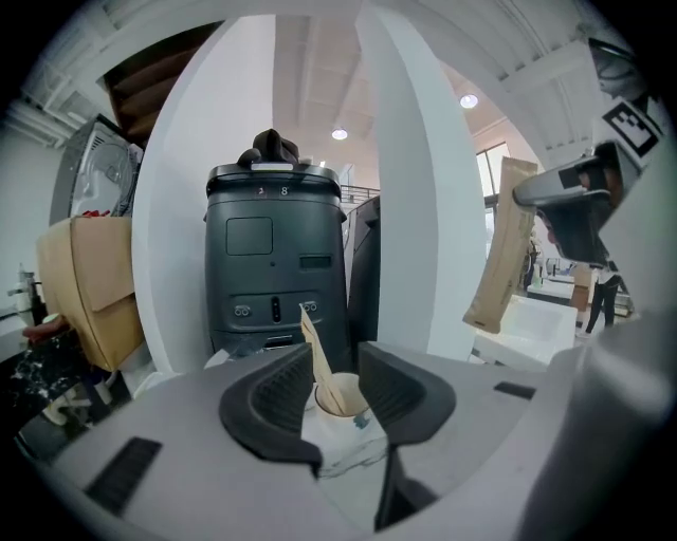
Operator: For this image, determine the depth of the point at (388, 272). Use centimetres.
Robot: Approximately 48.1 cm.
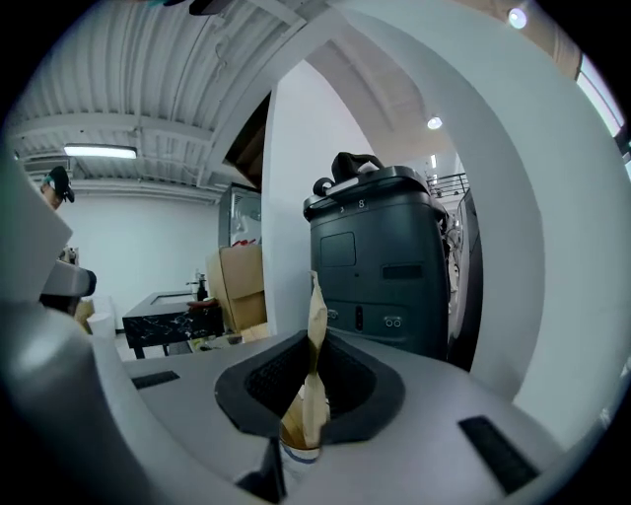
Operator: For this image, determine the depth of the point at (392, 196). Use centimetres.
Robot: Approximately 43.6 cm.
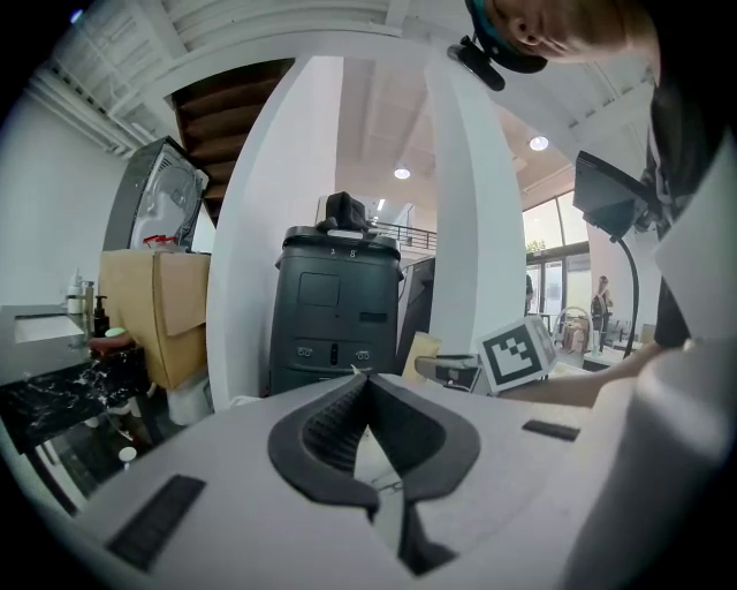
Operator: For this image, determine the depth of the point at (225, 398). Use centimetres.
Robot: Approximately 51.6 cm.
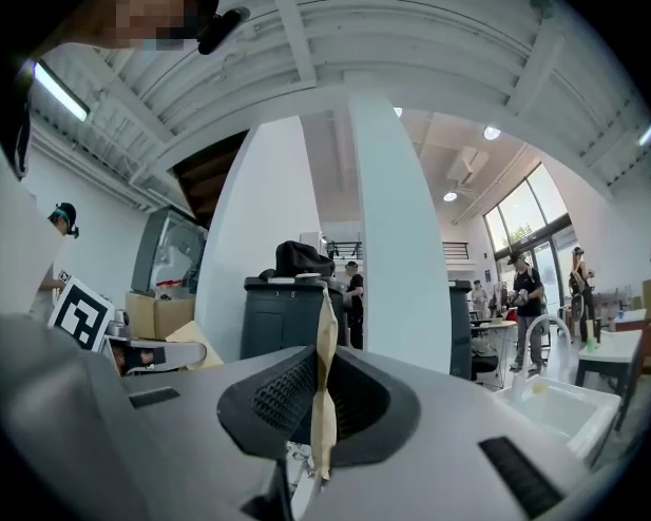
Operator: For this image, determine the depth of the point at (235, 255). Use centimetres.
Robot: Approximately 92.5 cm.
